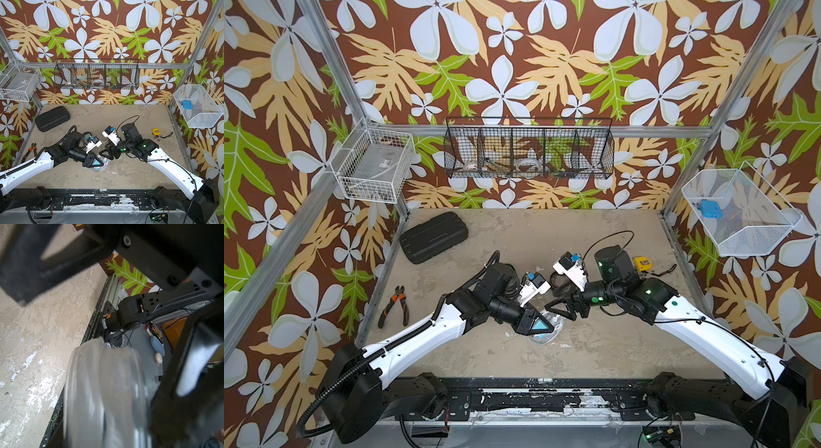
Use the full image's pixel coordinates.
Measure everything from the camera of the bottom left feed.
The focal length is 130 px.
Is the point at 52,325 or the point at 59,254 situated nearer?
the point at 59,254

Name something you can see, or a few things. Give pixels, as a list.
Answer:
- clear pouch (104, 394)

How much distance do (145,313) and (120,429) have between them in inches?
12.99

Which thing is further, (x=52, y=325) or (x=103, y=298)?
(x=103, y=298)

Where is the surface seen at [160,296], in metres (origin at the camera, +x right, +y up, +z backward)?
(0.129, 0.100, -0.350)

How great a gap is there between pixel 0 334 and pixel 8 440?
15.7 centimetres

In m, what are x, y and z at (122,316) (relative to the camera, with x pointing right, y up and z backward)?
(0.031, 0.055, -0.385)

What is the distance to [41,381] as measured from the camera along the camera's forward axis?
0.24m

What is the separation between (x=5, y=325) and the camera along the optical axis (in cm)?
20.9

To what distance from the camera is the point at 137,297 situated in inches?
14.35

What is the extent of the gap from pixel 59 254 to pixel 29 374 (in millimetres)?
235

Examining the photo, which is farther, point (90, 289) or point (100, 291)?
point (100, 291)

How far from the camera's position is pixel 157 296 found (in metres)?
0.35

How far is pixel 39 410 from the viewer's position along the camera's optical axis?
0.22 m

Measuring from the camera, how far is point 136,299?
36.5cm

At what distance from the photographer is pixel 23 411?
20.3 cm

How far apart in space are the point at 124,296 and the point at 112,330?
28.0 cm

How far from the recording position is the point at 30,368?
227 millimetres
